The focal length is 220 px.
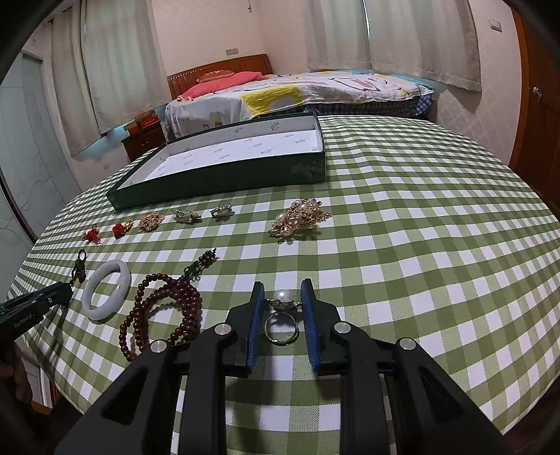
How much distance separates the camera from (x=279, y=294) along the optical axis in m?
0.129

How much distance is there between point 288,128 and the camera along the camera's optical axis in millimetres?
367

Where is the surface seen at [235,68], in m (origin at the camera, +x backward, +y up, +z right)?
(-2.079, 2.106, -0.601)

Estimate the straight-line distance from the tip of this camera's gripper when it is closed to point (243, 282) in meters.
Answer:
0.032

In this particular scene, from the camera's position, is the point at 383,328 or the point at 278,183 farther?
the point at 278,183

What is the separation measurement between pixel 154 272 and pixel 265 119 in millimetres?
330

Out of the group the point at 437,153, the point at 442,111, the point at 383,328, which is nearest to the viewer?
the point at 383,328

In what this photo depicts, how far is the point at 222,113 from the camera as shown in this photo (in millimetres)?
669

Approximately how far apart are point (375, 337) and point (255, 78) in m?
2.506

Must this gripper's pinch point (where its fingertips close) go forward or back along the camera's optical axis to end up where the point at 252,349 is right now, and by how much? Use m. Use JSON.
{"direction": "back", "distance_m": 0.059}

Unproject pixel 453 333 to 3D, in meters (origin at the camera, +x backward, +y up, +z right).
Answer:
(-0.087, -0.058, 0.101)

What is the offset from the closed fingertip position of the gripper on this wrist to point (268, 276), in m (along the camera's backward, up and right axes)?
(-0.015, 0.008, -0.011)

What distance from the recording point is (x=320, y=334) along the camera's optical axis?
75 mm

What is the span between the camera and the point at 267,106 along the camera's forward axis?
58.9cm

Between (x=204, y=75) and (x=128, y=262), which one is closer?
(x=128, y=262)

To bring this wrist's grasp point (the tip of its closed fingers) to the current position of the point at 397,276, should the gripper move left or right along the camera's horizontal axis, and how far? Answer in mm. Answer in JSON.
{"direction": "right", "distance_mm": 74}

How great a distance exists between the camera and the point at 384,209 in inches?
6.97

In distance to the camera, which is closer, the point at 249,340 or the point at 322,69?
the point at 249,340

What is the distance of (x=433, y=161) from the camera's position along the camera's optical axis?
236mm

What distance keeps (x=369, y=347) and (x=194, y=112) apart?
4.102 ft

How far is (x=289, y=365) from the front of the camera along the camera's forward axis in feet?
0.320

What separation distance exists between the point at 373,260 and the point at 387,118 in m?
0.519

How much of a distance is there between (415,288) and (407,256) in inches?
1.08

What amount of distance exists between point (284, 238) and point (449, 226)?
0.147 meters

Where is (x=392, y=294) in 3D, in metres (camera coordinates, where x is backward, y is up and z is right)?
(-0.117, -0.037, 0.068)

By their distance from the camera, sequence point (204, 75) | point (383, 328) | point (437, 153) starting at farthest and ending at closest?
1. point (204, 75)
2. point (437, 153)
3. point (383, 328)

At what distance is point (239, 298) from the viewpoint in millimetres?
134
